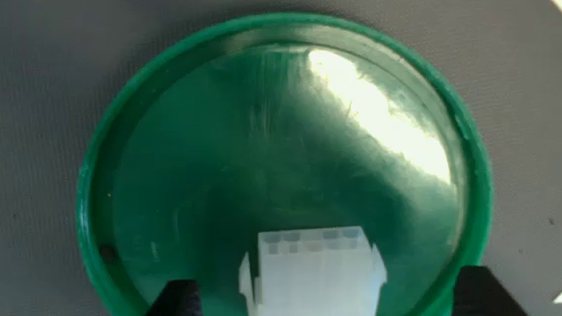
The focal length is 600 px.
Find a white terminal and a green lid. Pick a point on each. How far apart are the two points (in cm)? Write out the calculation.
White terminal: pixel (313, 304), depth ≈ 12.2 cm
Green lid: pixel (278, 121), depth ≈ 12.4 cm
Difference in the image plane ≈ 3.8 cm
Depth difference = 12.4 - 12.2 = 0.2 cm
Total distance = √(difference in the image plane² + depth difference²) = √(3.8² + 0.2²) = 3.8 cm
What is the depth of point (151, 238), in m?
0.131
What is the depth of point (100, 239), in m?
0.128
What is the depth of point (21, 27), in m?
0.116
